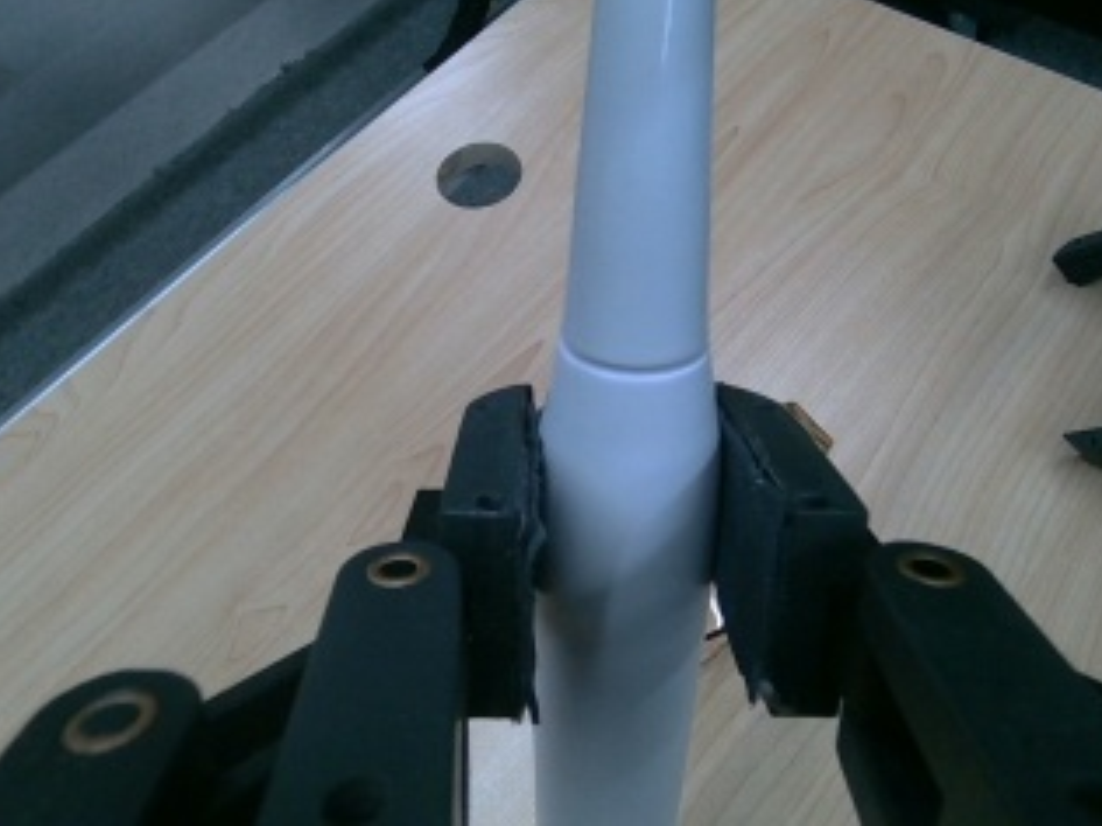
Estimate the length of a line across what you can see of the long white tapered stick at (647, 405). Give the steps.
Real size ≈ 2.0 cm
Endpoints: (547, 404), (715, 407)
Size in the image = √((715 − 547)² + (407 − 404)²) = 168 px
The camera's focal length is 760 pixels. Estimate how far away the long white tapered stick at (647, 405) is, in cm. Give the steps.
Distance = focal length × real size / size in the image = 760 × 2.0 / 168 = 9.0 cm
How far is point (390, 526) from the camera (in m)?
0.344
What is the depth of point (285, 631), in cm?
32.8
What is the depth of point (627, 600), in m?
0.094
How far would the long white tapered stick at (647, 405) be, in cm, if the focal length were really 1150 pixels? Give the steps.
Distance = focal length × real size / size in the image = 1150 × 2.0 / 168 = 13.7 cm
